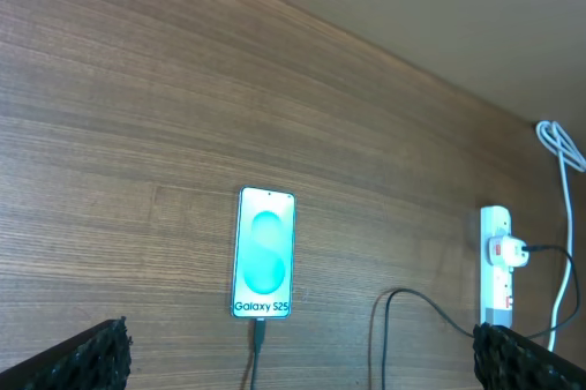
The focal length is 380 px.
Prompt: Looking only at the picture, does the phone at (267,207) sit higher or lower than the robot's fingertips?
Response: Higher

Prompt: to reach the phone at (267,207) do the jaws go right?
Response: No

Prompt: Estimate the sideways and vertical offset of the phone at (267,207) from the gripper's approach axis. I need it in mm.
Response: 50 millimetres left and 119 millimetres down

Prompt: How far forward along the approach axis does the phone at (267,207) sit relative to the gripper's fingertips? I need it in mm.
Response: 323 millimetres

